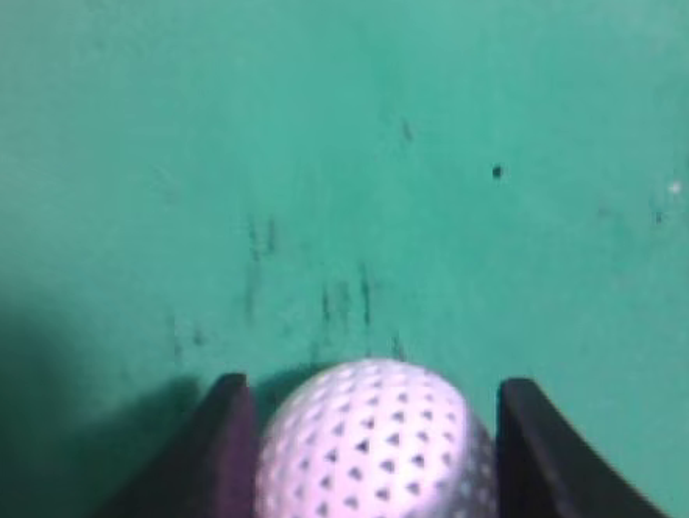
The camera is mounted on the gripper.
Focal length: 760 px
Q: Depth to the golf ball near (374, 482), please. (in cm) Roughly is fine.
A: 11 cm
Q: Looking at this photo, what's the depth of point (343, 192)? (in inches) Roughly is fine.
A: 5 in
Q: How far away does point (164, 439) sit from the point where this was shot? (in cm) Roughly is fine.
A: 15 cm
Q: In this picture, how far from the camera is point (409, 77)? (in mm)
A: 131 mm
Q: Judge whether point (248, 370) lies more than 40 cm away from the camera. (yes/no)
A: no
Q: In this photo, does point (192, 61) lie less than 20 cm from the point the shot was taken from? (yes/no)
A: yes
